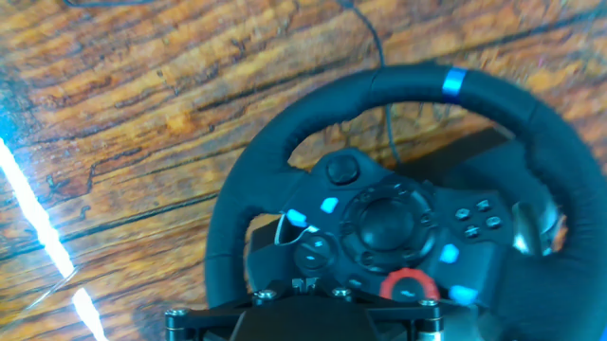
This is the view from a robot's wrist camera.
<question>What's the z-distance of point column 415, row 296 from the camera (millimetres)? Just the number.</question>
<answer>262</answer>
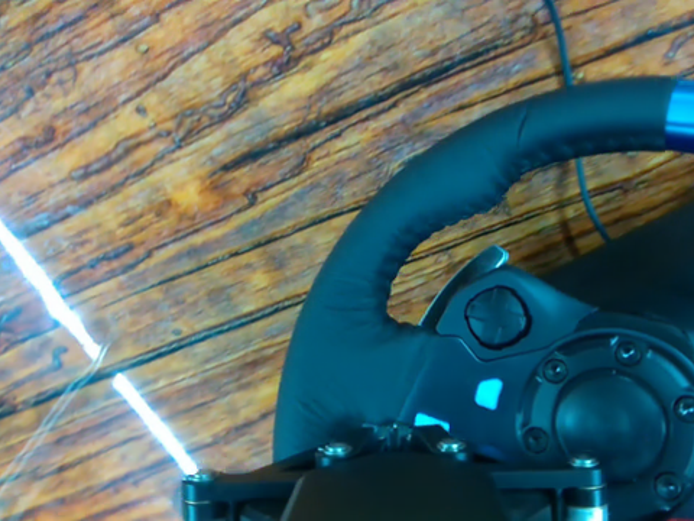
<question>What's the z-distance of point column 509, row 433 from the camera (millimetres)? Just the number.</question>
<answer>246</answer>
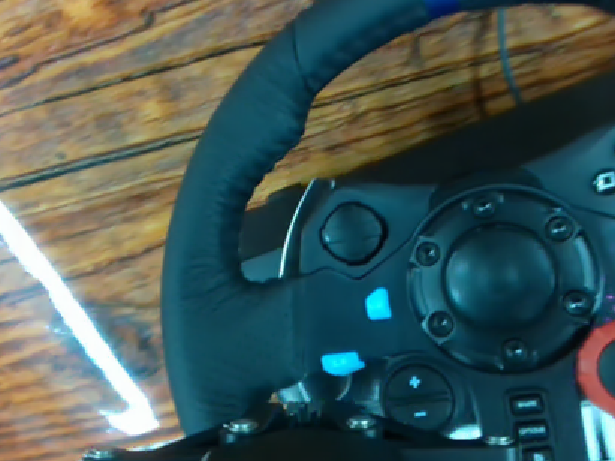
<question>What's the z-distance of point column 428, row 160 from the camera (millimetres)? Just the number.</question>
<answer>344</answer>
